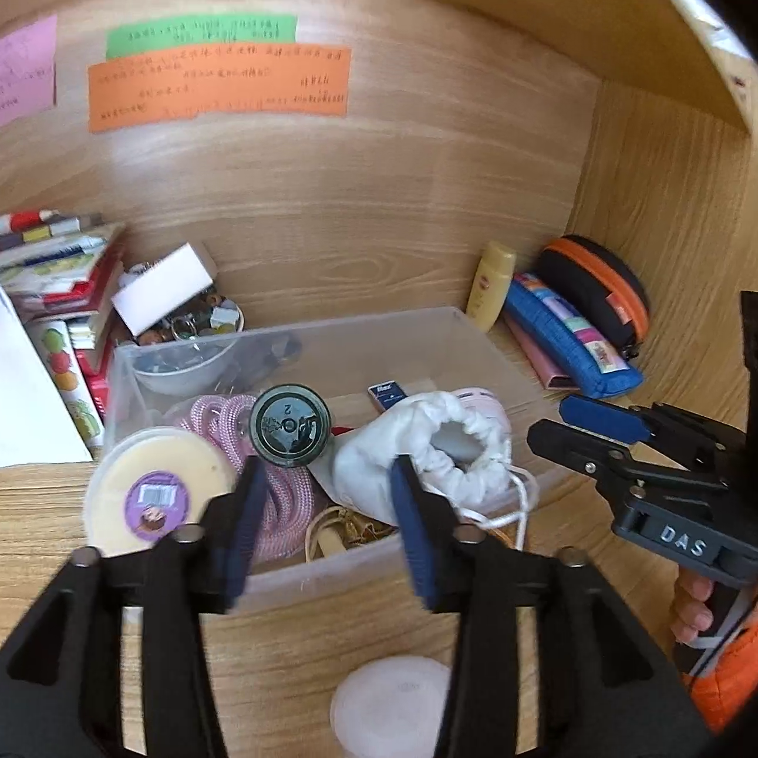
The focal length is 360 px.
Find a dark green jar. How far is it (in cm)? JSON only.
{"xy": [290, 425], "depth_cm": 17.0}
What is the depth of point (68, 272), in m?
0.16
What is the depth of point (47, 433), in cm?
20.0
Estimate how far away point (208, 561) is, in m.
0.07
